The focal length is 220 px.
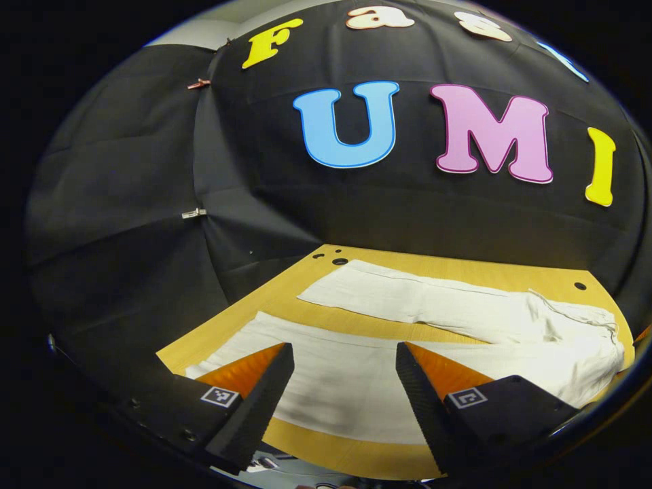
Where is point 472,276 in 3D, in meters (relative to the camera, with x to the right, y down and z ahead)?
(0.434, 0.105, 0.536)

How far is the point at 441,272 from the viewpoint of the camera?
582mm

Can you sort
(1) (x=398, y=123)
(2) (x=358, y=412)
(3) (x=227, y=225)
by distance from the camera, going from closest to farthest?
1. (2) (x=358, y=412)
2. (1) (x=398, y=123)
3. (3) (x=227, y=225)

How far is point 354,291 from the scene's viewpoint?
1.814 ft

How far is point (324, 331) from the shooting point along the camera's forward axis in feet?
1.341

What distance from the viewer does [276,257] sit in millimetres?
921

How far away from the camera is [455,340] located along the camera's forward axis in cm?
32.7

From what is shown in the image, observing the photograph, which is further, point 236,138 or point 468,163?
point 236,138

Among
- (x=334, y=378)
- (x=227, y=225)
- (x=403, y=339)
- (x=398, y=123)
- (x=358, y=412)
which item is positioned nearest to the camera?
(x=358, y=412)

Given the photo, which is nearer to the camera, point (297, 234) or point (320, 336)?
point (320, 336)

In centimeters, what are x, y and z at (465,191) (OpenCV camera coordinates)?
(38.1, -17.2, 49.5)

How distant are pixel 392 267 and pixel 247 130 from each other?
778 mm

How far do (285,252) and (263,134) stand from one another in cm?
54.9

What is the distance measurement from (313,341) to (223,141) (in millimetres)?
887

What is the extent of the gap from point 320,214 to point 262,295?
379 mm

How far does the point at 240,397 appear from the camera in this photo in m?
0.070

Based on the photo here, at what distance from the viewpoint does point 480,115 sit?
0.350 meters

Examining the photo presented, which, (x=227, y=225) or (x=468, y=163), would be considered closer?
(x=468, y=163)

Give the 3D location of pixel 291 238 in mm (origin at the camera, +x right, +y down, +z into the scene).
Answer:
(-140, -30, 878)

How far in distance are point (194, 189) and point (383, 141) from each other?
2.437 ft

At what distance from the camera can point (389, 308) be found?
46.6 cm

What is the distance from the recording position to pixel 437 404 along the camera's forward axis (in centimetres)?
6.3

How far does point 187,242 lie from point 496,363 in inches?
41.45
